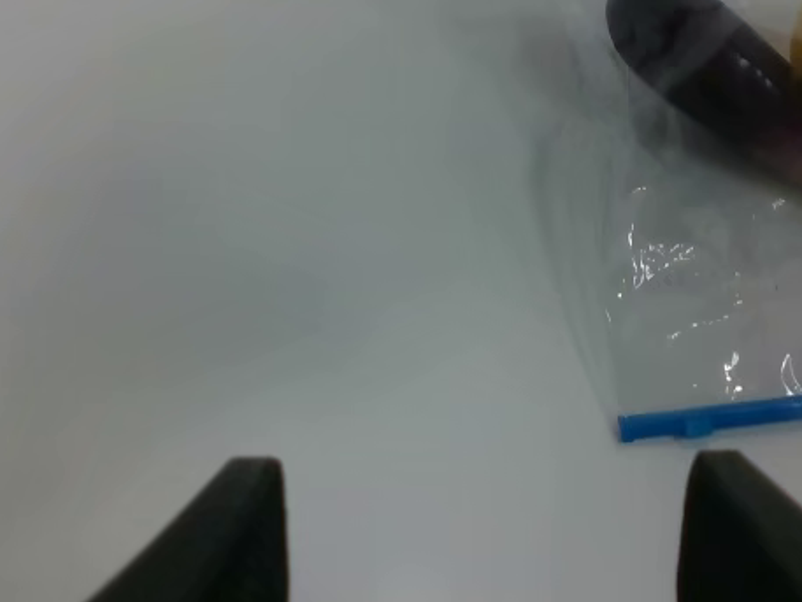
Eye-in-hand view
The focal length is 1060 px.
### Say whether the blue zip strip @ column 697, row 422 is less than 30 centimetres from the pincer tips. (yes/no)
yes

